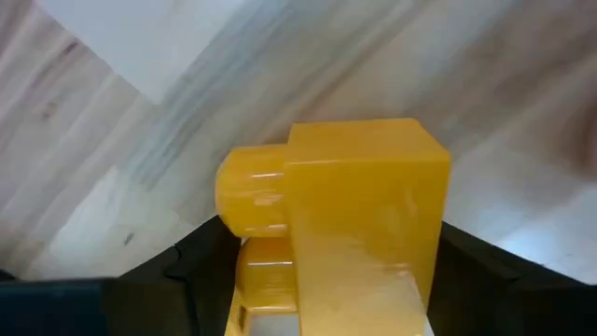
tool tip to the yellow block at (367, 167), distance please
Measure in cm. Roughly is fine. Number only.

5

